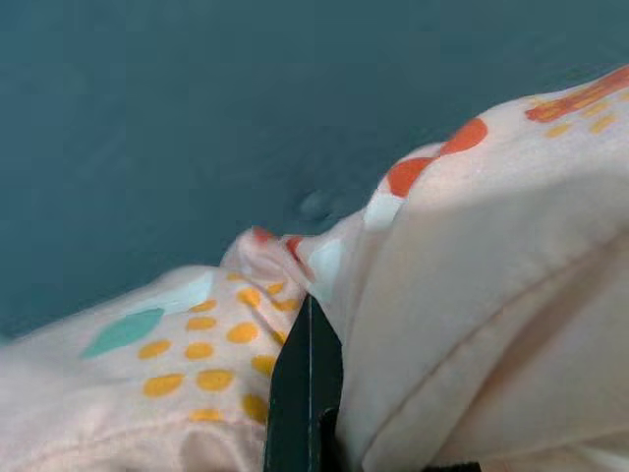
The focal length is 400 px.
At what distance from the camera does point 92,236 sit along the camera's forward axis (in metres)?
0.223

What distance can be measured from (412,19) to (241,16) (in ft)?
0.313

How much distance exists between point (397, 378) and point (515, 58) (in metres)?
0.266

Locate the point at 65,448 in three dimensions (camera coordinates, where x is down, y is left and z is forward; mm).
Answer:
(40, 46, 72)

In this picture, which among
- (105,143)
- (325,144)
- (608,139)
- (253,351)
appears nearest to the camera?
(608,139)

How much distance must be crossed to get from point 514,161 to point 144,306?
4.01 inches

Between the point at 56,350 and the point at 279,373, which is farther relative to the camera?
the point at 56,350

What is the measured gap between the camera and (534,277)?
0.059 meters

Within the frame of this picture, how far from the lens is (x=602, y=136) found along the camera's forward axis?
71mm

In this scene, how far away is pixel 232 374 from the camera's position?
0.276ft

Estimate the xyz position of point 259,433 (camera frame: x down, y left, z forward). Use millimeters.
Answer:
(38, 10, 75)

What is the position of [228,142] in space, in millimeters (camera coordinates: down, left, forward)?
(-50, 48, 222)

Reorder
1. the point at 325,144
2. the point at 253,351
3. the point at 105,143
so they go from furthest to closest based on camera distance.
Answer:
the point at 325,144
the point at 105,143
the point at 253,351

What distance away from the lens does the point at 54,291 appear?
0.758 feet

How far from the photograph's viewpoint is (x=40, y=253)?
0.714 ft

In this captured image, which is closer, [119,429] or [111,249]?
[119,429]

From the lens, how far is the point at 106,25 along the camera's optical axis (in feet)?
0.584

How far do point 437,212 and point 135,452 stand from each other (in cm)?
7.1

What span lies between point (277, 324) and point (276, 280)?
0.046ft

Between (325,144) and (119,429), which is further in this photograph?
(325,144)

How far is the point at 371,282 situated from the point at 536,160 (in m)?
0.038

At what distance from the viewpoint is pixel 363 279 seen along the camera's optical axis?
75 millimetres

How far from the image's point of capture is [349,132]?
244 mm
